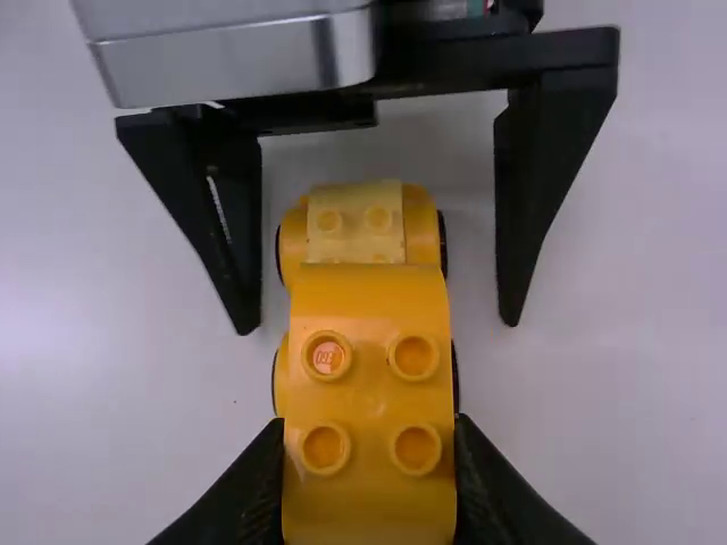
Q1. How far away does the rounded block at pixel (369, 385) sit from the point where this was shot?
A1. That's 0.082 m.

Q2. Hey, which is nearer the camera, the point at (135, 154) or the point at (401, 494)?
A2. Looks like the point at (401, 494).

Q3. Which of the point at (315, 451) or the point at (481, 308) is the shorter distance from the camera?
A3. The point at (315, 451) is in front.

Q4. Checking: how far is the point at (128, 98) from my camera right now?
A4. Maybe 0.085 m.

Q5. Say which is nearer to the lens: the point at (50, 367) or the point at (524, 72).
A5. The nearer one is the point at (524, 72).

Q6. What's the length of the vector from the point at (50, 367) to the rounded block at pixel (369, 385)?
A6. 0.166 m or so.

